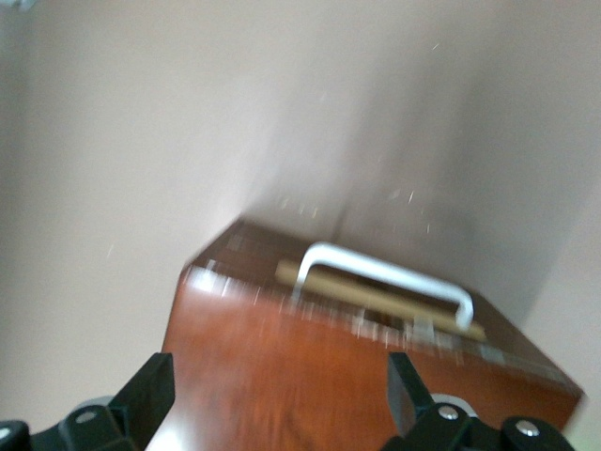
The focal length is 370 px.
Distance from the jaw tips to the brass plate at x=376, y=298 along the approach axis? 16.7 cm
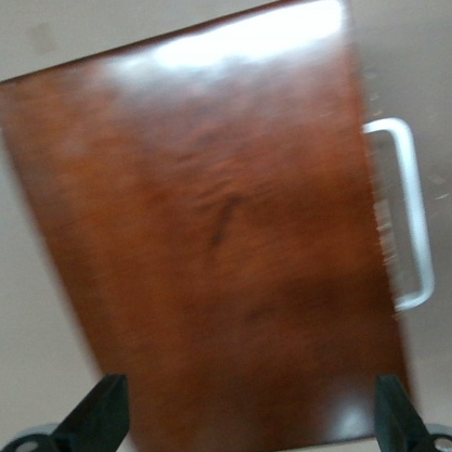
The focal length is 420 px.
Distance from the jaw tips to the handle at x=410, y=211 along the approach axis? 34.2 cm
